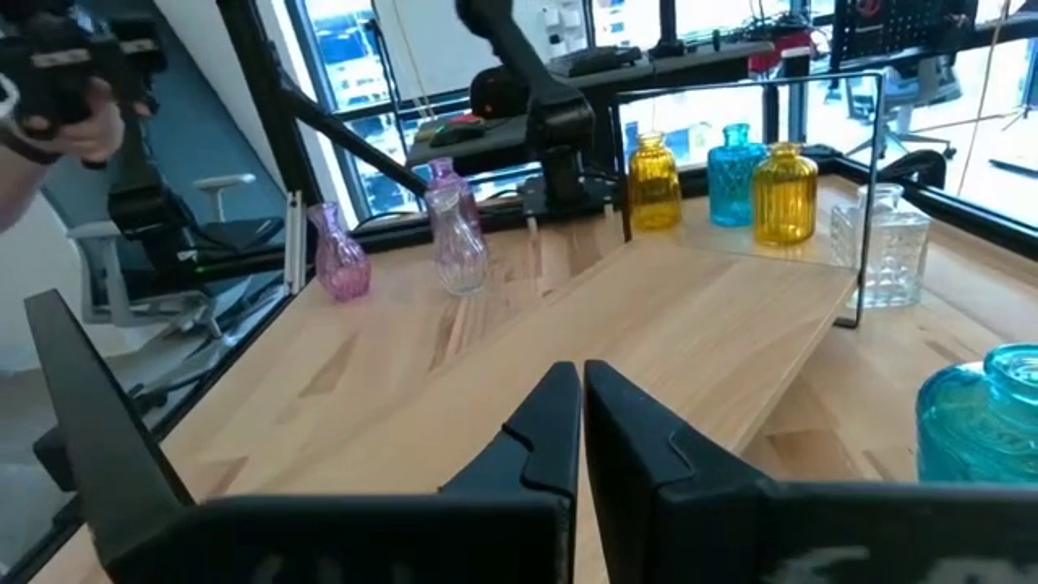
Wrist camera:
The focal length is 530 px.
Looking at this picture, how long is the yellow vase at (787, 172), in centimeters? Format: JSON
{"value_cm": 10.1}
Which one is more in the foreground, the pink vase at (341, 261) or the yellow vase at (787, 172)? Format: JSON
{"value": "yellow vase"}
